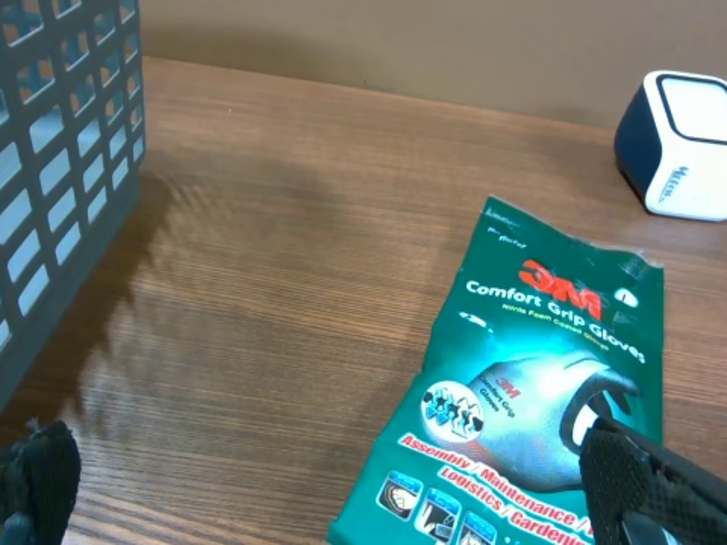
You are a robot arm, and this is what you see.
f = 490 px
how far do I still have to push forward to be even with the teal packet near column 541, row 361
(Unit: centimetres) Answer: 15.3 cm
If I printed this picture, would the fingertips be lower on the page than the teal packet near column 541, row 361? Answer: Yes
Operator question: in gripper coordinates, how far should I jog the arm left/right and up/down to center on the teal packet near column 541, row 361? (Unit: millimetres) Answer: Right 116 mm, down 91 mm
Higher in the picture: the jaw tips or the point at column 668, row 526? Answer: The jaw tips
